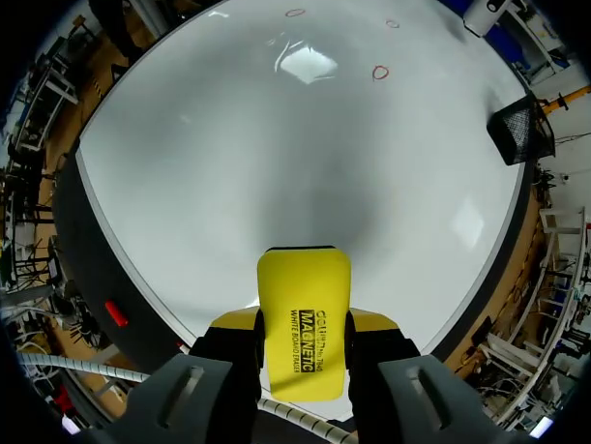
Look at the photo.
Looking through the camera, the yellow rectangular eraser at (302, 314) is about 9.0 centimeters away.
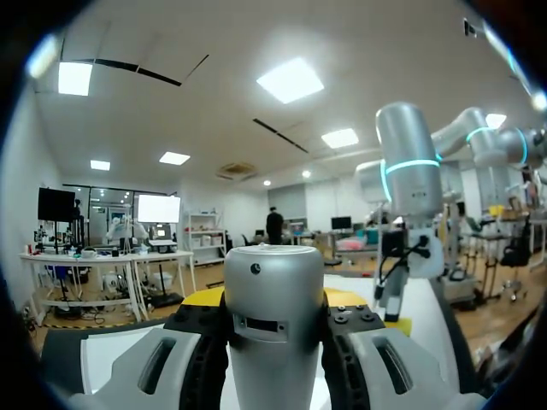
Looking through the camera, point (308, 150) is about 378.2 centimeters away.
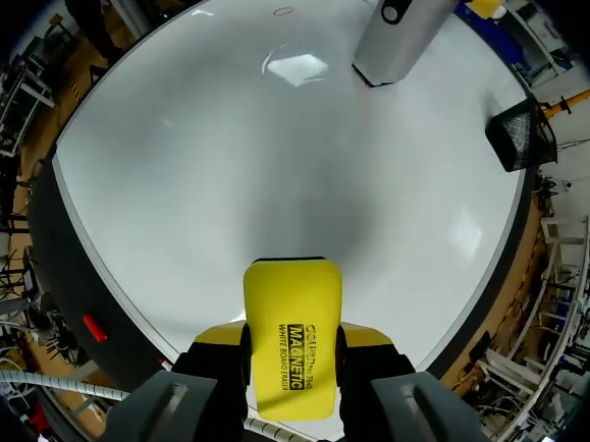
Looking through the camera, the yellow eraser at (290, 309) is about 8.9 centimeters away.
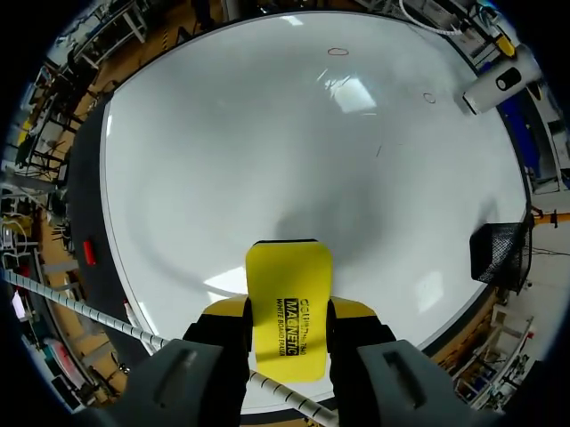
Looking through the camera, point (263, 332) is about 9.2 centimeters away.
